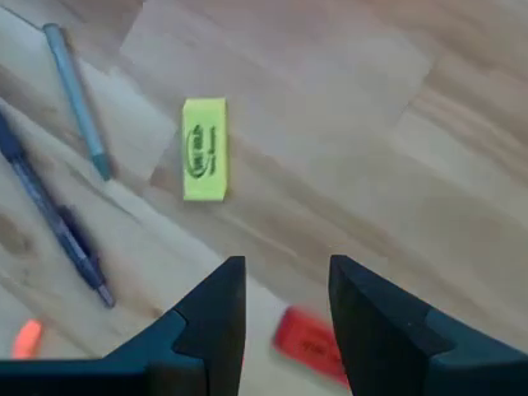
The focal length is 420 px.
To touch the red eraser seen at (x=311, y=345) and then the yellow eraser seen at (x=204, y=149), should the gripper travel to the right or left?
Options: right | left
Answer: left
Which side of the yellow eraser seen at (x=204, y=149) would I tap, right or left as seen in the image, to move it farther from the red eraser seen at (x=311, y=345)?
Options: right | left
Answer: right
